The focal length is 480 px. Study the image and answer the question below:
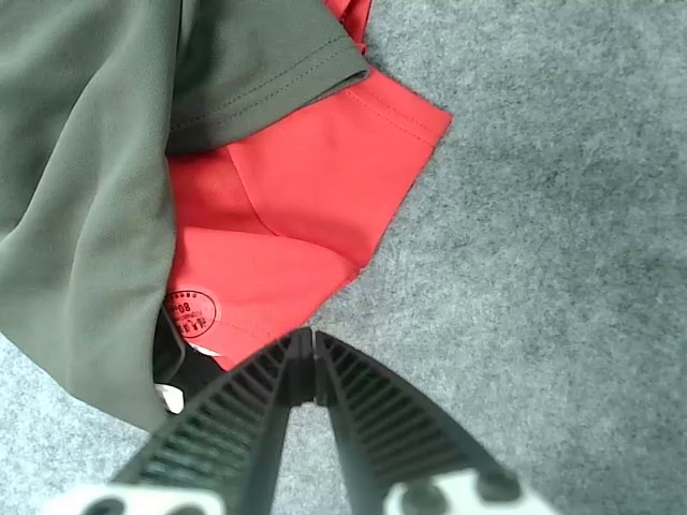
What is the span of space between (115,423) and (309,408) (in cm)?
11.4

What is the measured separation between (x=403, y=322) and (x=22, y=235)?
0.182m

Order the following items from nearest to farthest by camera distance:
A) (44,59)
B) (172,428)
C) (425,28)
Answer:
(172,428)
(44,59)
(425,28)

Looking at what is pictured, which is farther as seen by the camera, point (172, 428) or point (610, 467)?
point (610, 467)

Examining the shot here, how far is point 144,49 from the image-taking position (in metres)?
0.189

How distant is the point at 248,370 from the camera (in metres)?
0.111

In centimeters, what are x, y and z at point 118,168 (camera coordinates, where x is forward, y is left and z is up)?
(19.4, 8.9, 3.6)

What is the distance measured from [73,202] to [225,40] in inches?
3.76

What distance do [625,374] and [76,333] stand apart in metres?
0.256

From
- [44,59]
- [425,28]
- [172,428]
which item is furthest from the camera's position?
[425,28]

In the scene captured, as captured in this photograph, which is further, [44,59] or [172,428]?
[44,59]

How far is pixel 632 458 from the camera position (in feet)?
0.804

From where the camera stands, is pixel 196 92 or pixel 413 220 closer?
pixel 196 92

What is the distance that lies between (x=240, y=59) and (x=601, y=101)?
17.0cm

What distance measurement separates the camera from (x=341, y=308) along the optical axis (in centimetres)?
25.6

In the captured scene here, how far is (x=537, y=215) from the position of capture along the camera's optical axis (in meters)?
0.241

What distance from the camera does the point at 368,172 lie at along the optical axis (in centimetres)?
23.8

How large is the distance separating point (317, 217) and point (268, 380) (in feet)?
0.459

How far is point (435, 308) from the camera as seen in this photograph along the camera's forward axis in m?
0.250

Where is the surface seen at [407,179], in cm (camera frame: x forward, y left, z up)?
(24.0, -3.3, 3.9)

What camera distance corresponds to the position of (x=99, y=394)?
0.675 ft

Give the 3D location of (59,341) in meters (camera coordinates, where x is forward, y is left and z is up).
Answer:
(0.216, 0.125, -0.037)

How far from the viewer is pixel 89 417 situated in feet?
0.920
